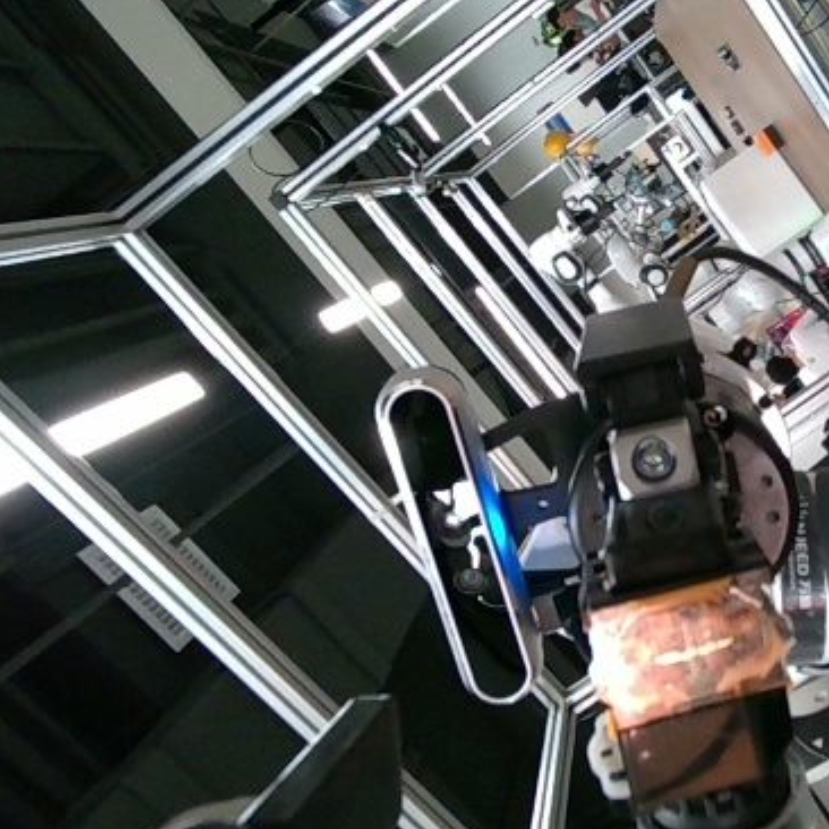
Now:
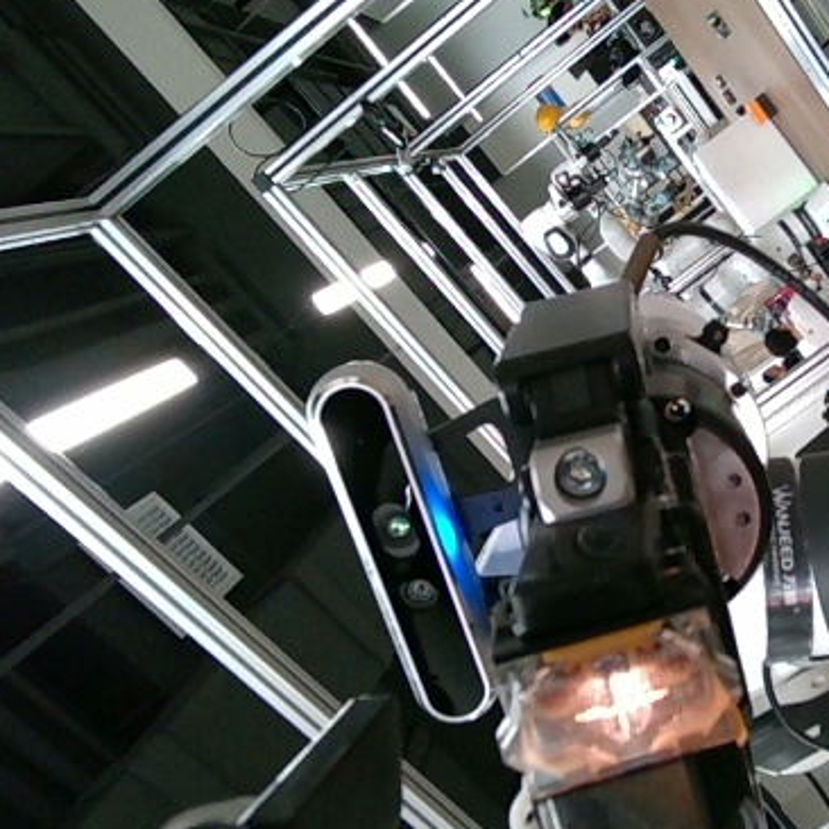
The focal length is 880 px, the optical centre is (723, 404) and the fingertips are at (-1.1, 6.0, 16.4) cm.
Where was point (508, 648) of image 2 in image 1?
[599, 599]
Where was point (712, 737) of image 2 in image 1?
[768, 680]
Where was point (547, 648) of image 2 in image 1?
[632, 599]
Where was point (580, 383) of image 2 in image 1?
[651, 382]
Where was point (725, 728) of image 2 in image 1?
[779, 673]
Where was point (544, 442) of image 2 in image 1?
[621, 432]
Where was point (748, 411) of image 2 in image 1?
[775, 421]
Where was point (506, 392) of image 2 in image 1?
[584, 390]
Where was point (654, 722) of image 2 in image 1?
[720, 666]
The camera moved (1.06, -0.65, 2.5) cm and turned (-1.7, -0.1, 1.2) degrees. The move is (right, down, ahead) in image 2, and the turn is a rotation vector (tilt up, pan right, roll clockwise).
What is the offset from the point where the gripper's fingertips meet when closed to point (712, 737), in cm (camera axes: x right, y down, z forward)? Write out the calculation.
In image 1: (768, 680)
Lens distortion: small
Corrected for the turn = (768, 680) rotated by (1.7, 0.1, -1.2) degrees = (775, 651)
Shift in y = 651 − 737 = -86 px
Pixels from centre = 651 − 404 = 247 px
Depth = (focal length × move down − pixels from centre × move ahead) / shift = (880 × (-0.65) − 247 × 2.5) / (-86) = (-572 − 617.5) / (-86) = -1189.5 / (-86) = 13.8 cm
Right of the camera = (x − centre x) × depth / focal length = (712 − 723) × 13.8 / 880 = -0.2 cm
Down from the camera = (y − centre y) × depth / focal length = (737 − 404) × 13.8 / 880 = 5.2 cm
From the fingertips = (right, down, depth) − fingertips = (-0.2, 5.2, 13.8) − (-1.1, 6.0, 16.4) = (0.9, -0.8, -2.6) cm
If I closed now, would that point be between the fingertips? maybe
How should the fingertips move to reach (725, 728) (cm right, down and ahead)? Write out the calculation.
In image 1: (779, 673)
Lens distortion: small
Corrected for the turn = (779, 673) rotated by (1.7, 0.1, -1.2) degrees = (785, 643)
Shift in y = 643 − 728 = -85 px
Pixels from centre = 643 − 404 = 239 px
Depth = (focal length × move down − pixels from centre × move ahead) / shift = (880 × (-0.65) − 239 × 2.5) / (-85) = (-572 − 597.5) / (-85) = -1169.5 / (-85) = 13.8 cm
Right of the camera = (x − centre x) × depth / focal length = (725 − 723) × 13.8 / 880 = 0.0 cm
Down from the camera = (y − centre y) × depth / focal length = (728 − 404) × 13.8 / 880 = 5.1 cm
From the fingertips = (right, down, depth) − fingertips = (0.0, 5.1, 13.8) − (-1.1, 6.0, 16.4) = (1.1, -0.9, -2.6) cm
If I closed now, would that point be between the fingertips? maybe
